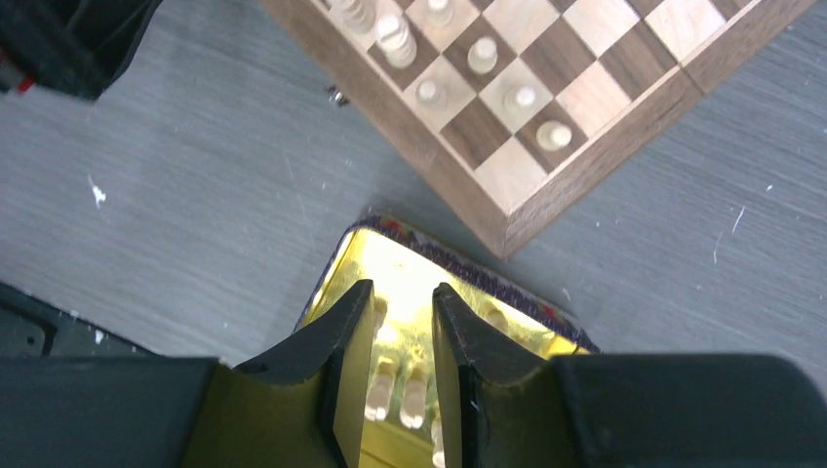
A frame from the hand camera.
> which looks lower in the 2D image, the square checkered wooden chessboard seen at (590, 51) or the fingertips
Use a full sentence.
In the 2D image, the fingertips appear lower than the square checkered wooden chessboard seen at (590, 51).
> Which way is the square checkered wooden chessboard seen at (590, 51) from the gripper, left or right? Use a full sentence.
The side of the gripper that the square checkered wooden chessboard seen at (590, 51) is on is the right.
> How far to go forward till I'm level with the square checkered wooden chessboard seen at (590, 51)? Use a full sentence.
The axial distance from the jaws to the square checkered wooden chessboard seen at (590, 51) is 14.3 centimetres.
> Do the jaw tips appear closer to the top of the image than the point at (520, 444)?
Yes.
